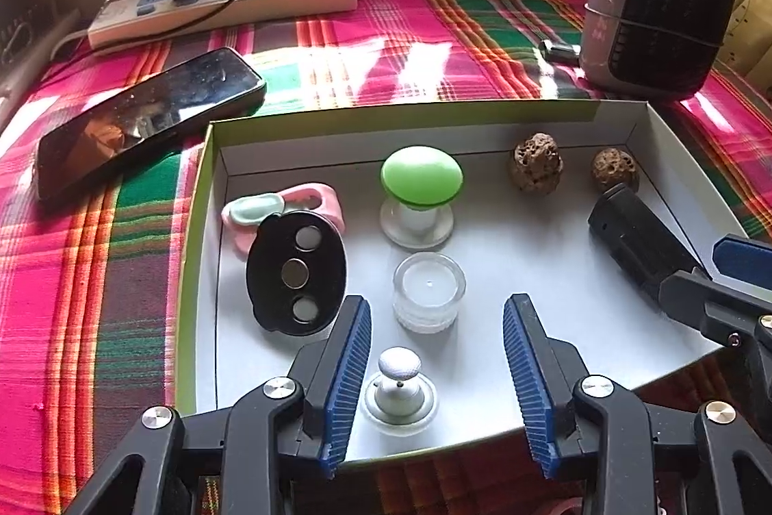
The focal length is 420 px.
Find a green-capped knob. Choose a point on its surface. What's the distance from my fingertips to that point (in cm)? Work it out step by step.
Where the fingertips would meet: at (434, 308), depth ≈ 13.1 cm
Green-capped knob: at (421, 177), depth ≈ 16.9 cm
Ahead = object depth − fingertip depth = 16.9 − 13.1 = 3.8 cm
Right of the fingertips ≈ -0.5 cm
Down from the fingertips ≈ -4.4 cm
Total distance = √(ahead² + right² + down²) = √(3.8² + (-0.5)² + (-4.4)²) = 5.8 cm
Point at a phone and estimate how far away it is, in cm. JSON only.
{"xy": [121, 133], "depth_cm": 19.5}
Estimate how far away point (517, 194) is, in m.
0.211
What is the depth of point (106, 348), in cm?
12.9
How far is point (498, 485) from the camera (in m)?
0.121
